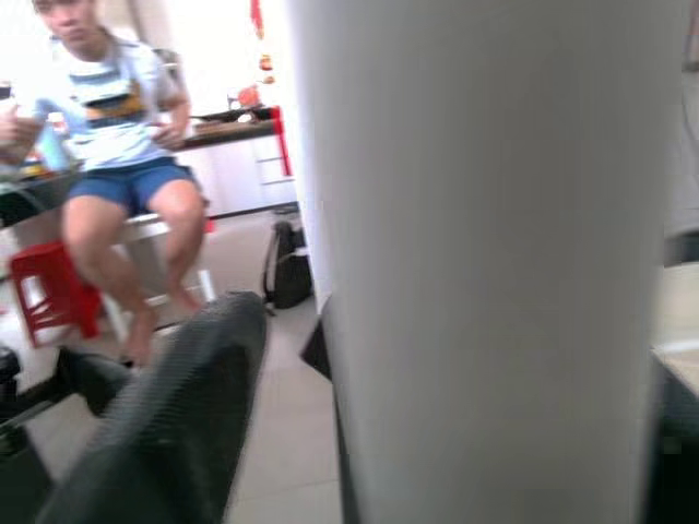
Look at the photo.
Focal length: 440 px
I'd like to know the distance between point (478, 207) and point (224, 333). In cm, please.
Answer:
5 cm
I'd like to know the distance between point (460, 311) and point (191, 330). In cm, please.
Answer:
5 cm
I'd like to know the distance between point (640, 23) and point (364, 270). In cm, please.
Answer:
3 cm
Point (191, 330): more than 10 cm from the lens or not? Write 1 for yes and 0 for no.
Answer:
0
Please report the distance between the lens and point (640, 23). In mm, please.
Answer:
32 mm
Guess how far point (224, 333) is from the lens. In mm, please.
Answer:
77 mm
